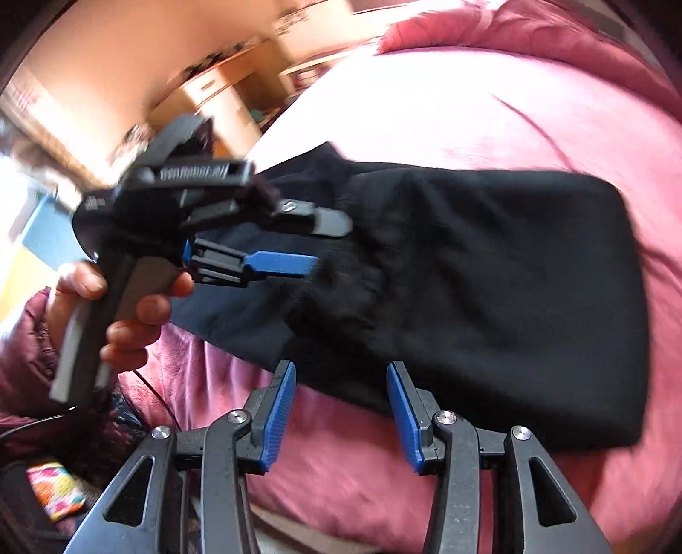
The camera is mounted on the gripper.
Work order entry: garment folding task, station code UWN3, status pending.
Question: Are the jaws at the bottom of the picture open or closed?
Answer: Open

Question: In terms of depth, which comes first from the camera: point (156, 124) or the pants at pixel (490, 290)?
Answer: pants at pixel (490, 290)

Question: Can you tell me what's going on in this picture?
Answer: A person holds a black and grey gripper device over a folded black garment on a pink-covered bed, with another gripper's blue-tipped jaws in the foreground.

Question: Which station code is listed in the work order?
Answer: The station code listed is UWN3.

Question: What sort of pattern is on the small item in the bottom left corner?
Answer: Multicoloured patches

